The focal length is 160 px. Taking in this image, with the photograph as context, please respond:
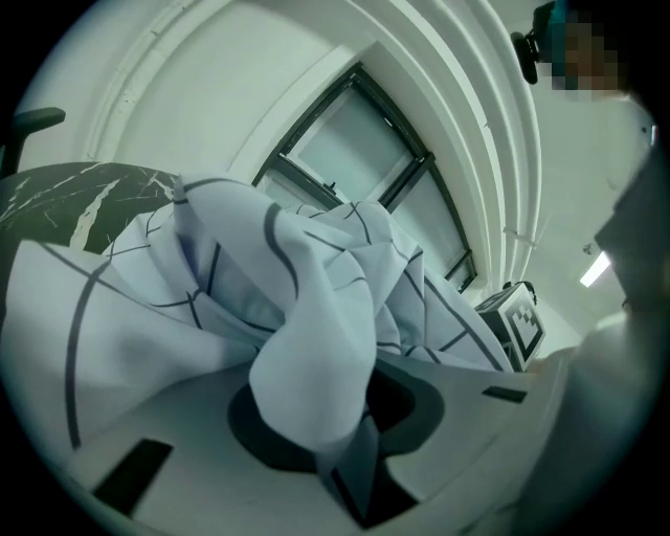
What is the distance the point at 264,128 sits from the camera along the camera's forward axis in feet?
1.73

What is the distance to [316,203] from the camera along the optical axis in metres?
1.11

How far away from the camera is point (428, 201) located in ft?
4.43

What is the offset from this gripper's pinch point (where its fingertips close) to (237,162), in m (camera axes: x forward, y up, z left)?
(0.462, 0.518, 0.441)

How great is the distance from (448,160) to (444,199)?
527 millimetres

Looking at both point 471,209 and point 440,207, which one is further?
point 440,207

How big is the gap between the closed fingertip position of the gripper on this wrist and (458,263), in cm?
267.1

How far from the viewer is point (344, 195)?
115.5 centimetres

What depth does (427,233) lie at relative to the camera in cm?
156.4

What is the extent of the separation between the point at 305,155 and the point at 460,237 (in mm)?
2126

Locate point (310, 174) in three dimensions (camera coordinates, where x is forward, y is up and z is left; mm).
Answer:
(1002, 636, 159)

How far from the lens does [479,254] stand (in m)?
1.78

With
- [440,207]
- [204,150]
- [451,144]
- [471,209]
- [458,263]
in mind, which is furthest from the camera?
[458,263]

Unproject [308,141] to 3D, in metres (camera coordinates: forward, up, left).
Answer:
(0.882, 0.821, 0.166)

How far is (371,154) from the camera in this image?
3.354 ft

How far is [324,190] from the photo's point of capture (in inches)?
40.71

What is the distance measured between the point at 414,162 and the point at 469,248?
5.639 feet

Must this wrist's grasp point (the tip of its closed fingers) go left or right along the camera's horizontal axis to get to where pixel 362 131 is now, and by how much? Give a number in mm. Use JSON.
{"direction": "right", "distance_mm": 201}

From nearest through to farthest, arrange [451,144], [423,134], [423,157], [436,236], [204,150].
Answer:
[204,150] < [451,144] < [423,134] < [423,157] < [436,236]

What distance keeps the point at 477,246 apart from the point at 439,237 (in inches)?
26.93

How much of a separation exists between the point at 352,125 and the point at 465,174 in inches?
37.56

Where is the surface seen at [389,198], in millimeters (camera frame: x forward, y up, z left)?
(1181, 546, -458)

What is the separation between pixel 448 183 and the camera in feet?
3.95

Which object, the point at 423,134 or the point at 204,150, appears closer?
the point at 204,150

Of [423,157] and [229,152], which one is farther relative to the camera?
[423,157]

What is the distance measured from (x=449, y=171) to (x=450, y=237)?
3.123 feet
